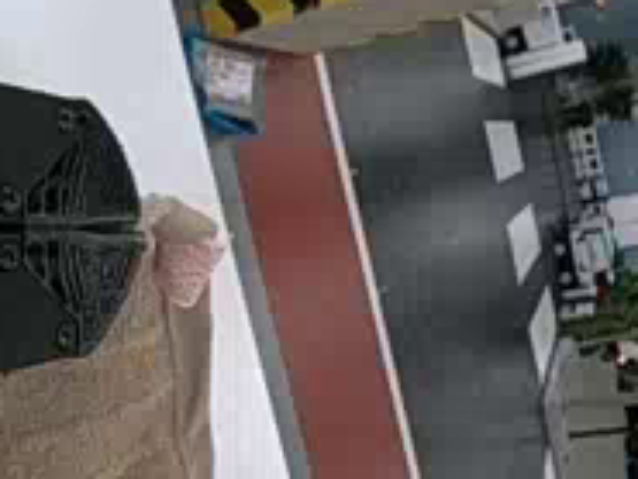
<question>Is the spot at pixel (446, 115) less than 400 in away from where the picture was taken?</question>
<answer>yes</answer>
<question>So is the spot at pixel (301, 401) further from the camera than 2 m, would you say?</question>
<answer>yes</answer>
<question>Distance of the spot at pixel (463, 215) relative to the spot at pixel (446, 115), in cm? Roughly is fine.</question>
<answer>72 cm</answer>
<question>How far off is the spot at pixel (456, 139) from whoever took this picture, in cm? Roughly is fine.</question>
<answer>529 cm</answer>
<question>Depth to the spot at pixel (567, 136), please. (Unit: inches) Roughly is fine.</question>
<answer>369 in</answer>
